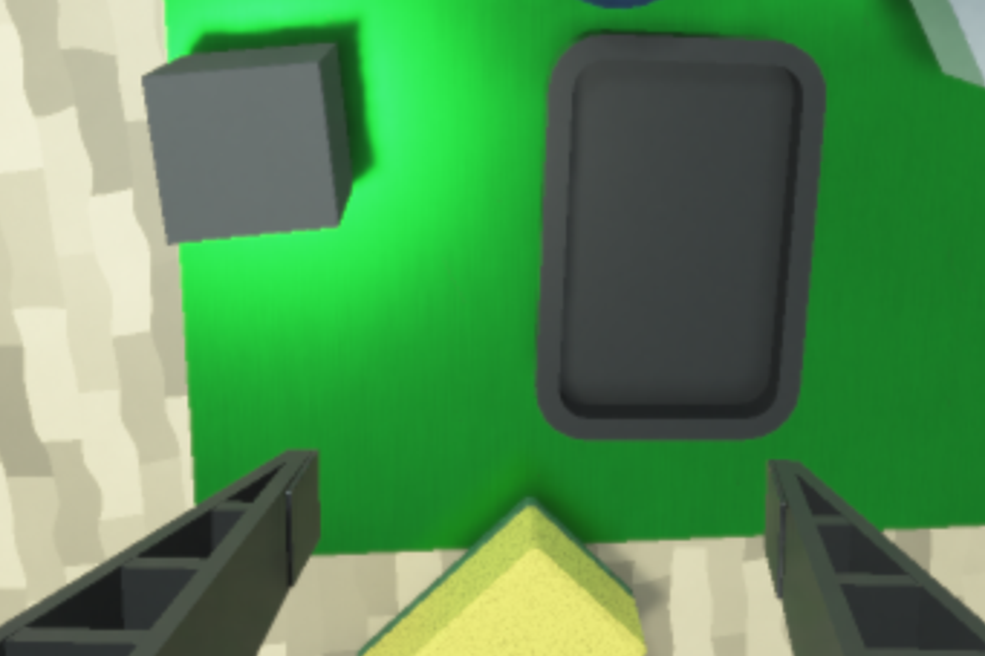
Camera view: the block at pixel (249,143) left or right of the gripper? Left
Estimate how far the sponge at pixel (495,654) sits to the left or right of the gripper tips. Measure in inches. 1.2 inches left
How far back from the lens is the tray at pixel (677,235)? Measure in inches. 16.4 inches
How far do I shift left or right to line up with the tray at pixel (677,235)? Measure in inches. 1.2 inches right
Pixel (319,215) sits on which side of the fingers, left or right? Left
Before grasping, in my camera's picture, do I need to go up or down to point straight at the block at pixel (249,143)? Up
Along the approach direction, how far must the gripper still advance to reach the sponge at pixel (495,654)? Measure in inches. 8.5 inches
